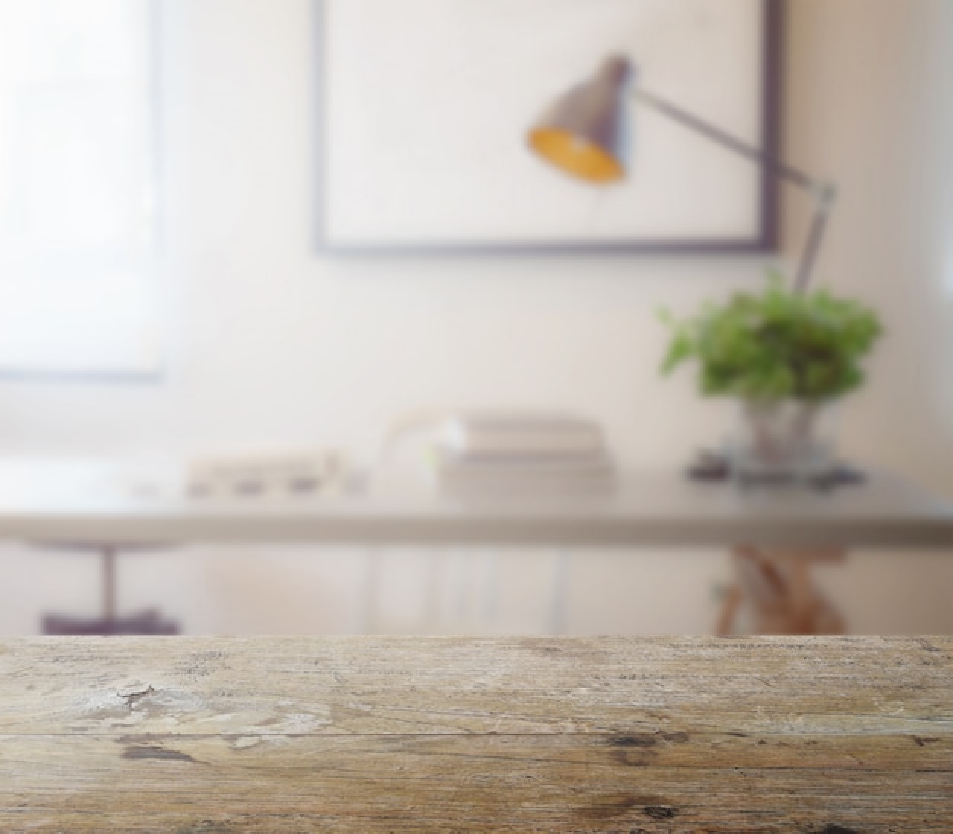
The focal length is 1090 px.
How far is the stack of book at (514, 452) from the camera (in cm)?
164.4
